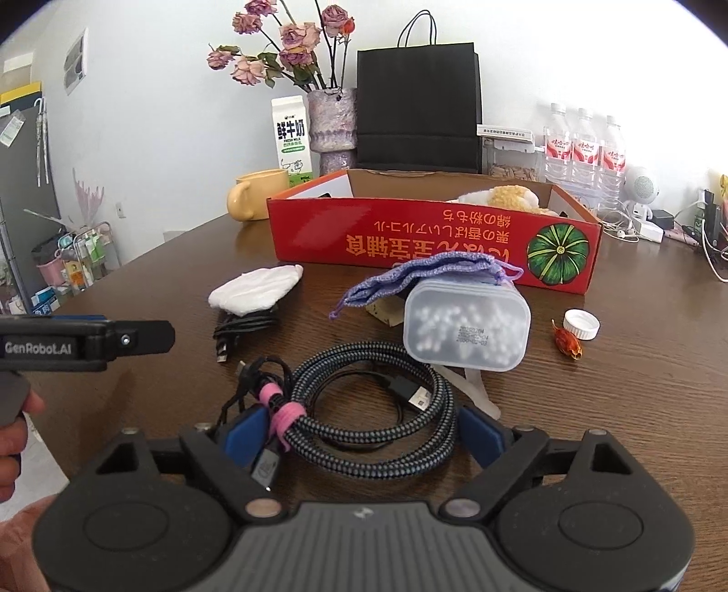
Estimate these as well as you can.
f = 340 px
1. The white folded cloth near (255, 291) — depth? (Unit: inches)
The white folded cloth near (255, 291) appears at a camera distance of 10.0 inches.
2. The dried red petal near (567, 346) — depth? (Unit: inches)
The dried red petal near (567, 346) appears at a camera distance of 7.9 inches.
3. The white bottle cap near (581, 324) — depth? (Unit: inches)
The white bottle cap near (581, 324) appears at a camera distance of 8.5 inches.
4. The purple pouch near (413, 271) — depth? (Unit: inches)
The purple pouch near (413, 271) appears at a camera distance of 7.0 inches.
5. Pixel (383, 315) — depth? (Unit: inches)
Pixel (383, 315) appears at a camera distance of 9.7 inches.
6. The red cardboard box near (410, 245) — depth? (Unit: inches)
The red cardboard box near (410, 245) appears at a camera distance of 12.0 inches.
